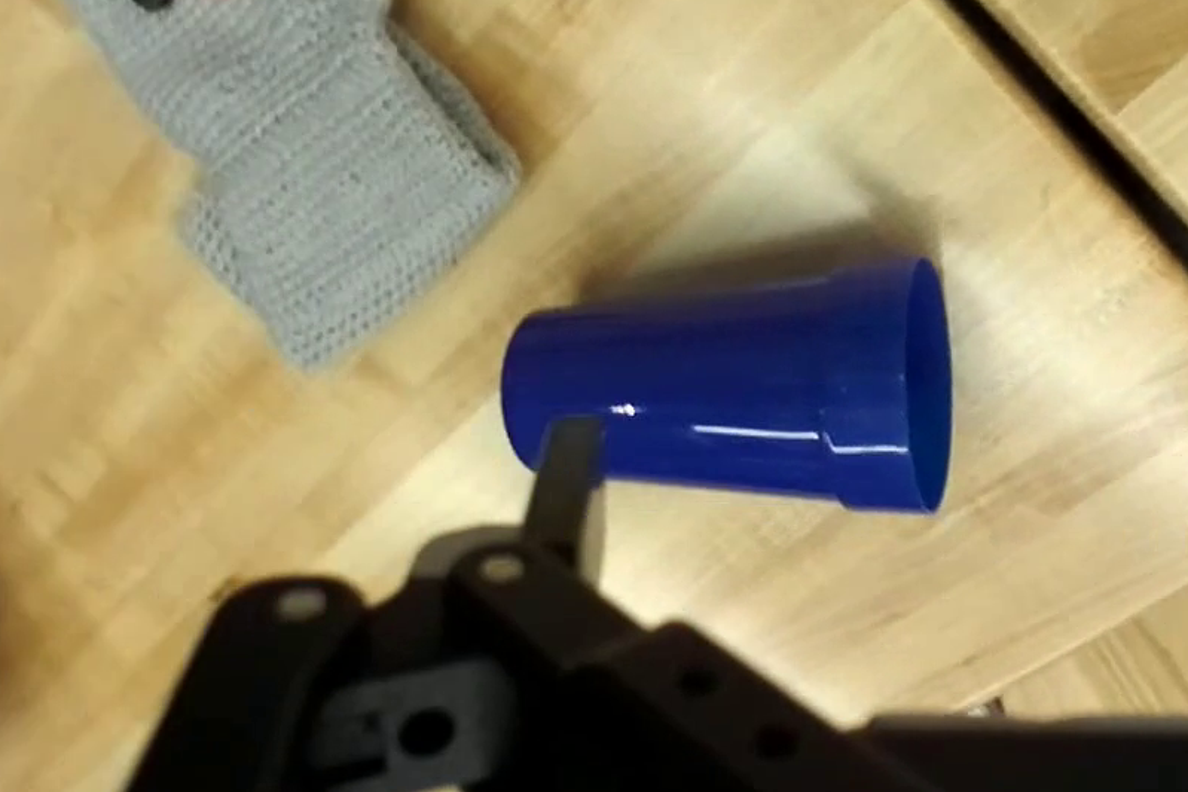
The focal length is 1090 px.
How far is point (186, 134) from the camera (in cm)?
43.9
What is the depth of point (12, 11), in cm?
47.7
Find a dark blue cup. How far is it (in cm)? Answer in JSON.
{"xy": [769, 388], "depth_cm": 35.7}
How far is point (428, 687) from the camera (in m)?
0.109
